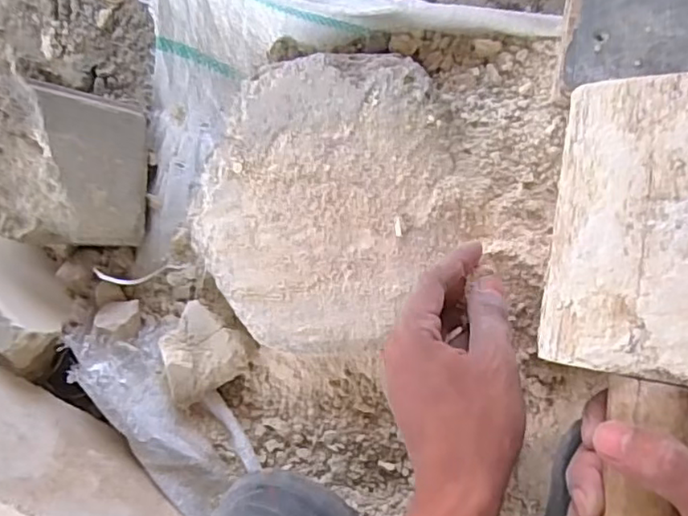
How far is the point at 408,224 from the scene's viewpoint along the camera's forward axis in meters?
0.382

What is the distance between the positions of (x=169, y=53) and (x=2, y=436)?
11.31 inches

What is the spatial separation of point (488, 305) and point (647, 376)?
3.75 inches

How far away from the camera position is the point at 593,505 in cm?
26.9

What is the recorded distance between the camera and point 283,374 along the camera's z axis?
435mm

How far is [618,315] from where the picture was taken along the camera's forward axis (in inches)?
10.68

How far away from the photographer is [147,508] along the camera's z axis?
425 millimetres

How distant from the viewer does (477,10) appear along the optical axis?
0.399 m

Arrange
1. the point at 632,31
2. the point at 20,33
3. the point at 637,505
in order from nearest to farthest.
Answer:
the point at 637,505, the point at 632,31, the point at 20,33

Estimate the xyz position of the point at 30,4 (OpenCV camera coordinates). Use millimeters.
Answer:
(-261, -211, 503)

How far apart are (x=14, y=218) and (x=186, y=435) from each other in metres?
0.196

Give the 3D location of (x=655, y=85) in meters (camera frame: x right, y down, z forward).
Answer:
(0.145, -0.080, 0.281)

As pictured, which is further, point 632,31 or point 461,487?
point 632,31

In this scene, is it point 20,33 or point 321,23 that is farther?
point 20,33

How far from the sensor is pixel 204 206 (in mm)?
408

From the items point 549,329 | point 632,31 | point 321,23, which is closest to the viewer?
point 549,329

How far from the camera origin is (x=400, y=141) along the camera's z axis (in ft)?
1.242

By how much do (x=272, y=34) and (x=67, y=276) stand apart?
0.243 meters

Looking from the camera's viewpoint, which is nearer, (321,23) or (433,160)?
(433,160)

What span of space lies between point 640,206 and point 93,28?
1.406ft

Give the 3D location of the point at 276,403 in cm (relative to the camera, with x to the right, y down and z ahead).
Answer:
(-5.0, 10.7, 44.8)

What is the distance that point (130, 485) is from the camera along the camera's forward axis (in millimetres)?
430

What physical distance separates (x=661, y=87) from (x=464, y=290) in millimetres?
146
